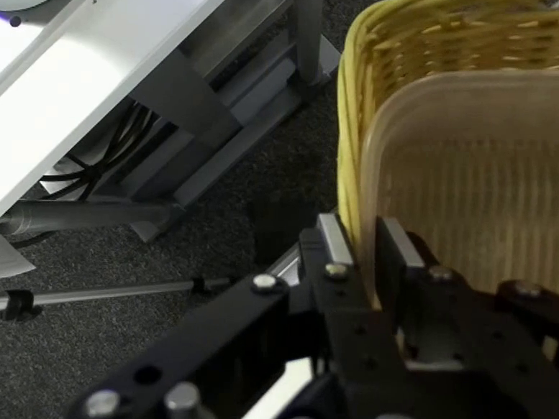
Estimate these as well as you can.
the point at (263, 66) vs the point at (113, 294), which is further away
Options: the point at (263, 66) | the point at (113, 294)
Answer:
the point at (263, 66)
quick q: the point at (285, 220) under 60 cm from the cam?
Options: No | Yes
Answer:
No
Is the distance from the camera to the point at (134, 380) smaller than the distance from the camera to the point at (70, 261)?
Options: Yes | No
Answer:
Yes
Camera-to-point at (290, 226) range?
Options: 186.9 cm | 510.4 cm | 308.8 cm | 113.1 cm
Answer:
113.1 cm
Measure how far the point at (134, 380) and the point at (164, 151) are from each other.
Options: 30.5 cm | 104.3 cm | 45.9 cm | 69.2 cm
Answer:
104.3 cm
